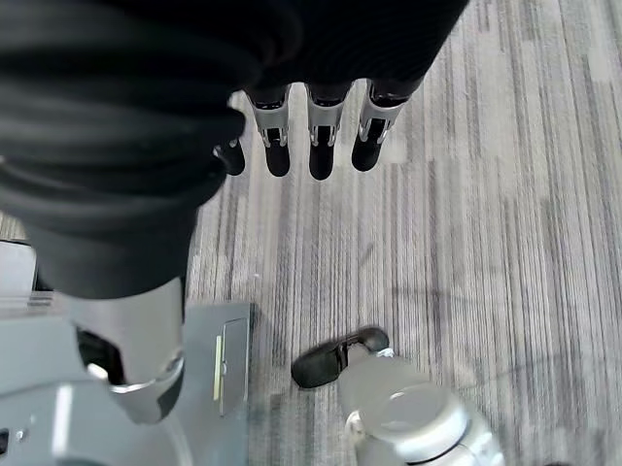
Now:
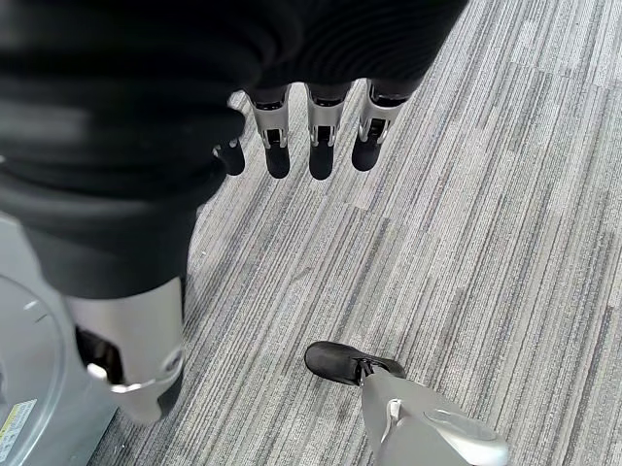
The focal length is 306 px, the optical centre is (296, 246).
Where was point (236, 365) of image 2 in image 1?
hidden
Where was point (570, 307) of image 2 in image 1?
out of view
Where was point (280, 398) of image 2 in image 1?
hidden
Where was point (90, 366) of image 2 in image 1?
on the gripper
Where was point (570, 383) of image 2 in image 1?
out of view
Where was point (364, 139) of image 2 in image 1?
on the gripper
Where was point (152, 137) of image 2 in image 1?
on the gripper
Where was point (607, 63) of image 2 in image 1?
out of view
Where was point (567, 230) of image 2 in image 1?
out of view
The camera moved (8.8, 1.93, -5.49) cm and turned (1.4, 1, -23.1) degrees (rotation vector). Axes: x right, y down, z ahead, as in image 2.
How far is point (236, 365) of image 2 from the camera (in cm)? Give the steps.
Match in image 1: hidden, so can't triangulate
Depth: about 57.4 cm
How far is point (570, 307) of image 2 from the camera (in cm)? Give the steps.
Match in image 1: out of view, so can't triangulate
Depth: about 55.7 cm
